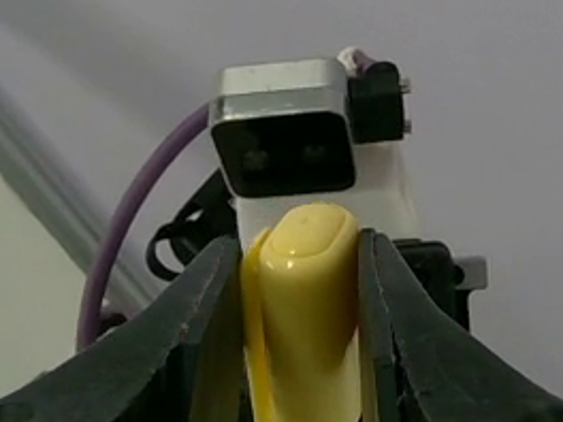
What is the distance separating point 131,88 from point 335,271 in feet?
2.104

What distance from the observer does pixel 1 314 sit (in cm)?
91.2

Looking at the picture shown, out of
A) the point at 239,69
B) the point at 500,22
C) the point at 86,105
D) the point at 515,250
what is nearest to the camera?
the point at 239,69

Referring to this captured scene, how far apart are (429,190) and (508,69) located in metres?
0.124

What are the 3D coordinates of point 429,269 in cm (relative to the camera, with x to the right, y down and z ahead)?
(4.5, 1.7, 25.5)

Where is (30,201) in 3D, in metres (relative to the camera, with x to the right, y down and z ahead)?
(-0.231, -0.010, 0.798)

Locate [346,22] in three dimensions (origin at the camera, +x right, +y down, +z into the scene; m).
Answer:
(0.051, -0.148, 0.652)

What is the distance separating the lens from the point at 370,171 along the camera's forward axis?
27.1 centimetres

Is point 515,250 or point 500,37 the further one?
point 515,250

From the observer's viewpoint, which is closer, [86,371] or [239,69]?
[86,371]

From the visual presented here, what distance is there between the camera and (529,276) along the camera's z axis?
0.698 m

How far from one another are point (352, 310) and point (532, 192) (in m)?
0.561

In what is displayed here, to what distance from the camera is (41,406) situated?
0.258 feet

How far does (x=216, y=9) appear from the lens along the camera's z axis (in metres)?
0.685

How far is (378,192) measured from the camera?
0.900ft

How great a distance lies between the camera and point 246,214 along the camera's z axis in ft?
0.932

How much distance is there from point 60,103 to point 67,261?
0.159 metres

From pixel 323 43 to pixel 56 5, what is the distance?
0.799 ft

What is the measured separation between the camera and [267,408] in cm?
15.0

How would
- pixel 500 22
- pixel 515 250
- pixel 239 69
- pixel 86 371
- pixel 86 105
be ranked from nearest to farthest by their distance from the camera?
pixel 86 371 < pixel 239 69 < pixel 500 22 < pixel 515 250 < pixel 86 105

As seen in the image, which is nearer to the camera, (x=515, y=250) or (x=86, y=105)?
(x=515, y=250)

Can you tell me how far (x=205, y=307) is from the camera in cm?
10.9
